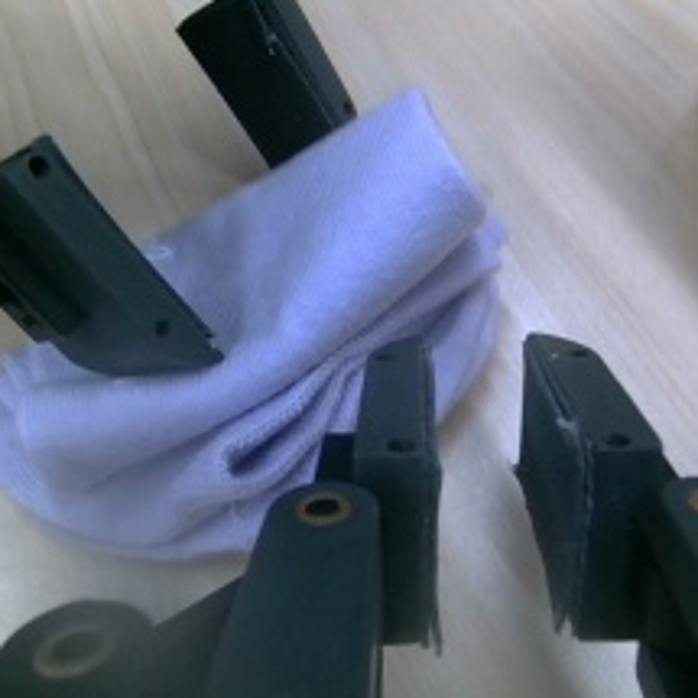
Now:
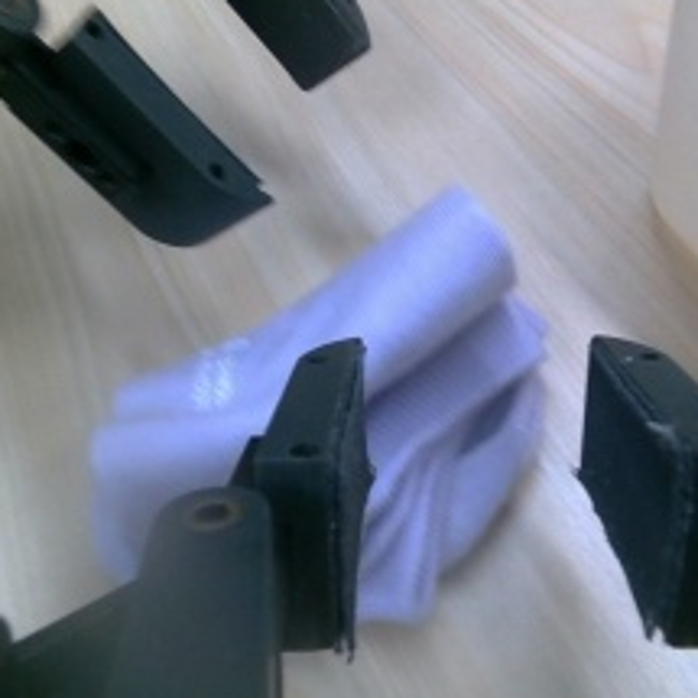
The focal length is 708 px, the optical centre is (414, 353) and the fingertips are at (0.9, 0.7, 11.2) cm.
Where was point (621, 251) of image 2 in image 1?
[663, 167]
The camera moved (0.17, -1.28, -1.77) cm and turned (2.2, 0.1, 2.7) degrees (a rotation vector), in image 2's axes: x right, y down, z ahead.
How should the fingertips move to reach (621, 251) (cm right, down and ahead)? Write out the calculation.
In image 1: (663, 167)
Lens distortion: small
Without the rotation = (663, 167) rotated by (-2.2, -0.1, -2.7) degrees = (651, 185)
Parallax in y = 185 - 251 = -66 px
Pixels from centre = 185 - 353 = -168 px
Depth = (focal length * move down - pixels from centre * move ahead) / parallax = (708 * (-1.28) - (-168) * (-1.77)) / (-66) = (-906.24 - 297.36) / (-66) = -1203.6 / (-66) = 18.2 cm
Right of the camera = (x - centre x) * depth / focal length = (621 - 414) * 18.2 / 708 = 5.3 cm
Down from the camera = (y - centre y) * depth / focal length = (251 - 353) * 18.2 / 708 = -2.6 cm
Offset = (right, down, depth) - fingertips = (5.3, -2.6, 18.2) - (0.9, 0.7, 11.2) = (4.4, -3.3, 7.0) cm
Between the fingers? no
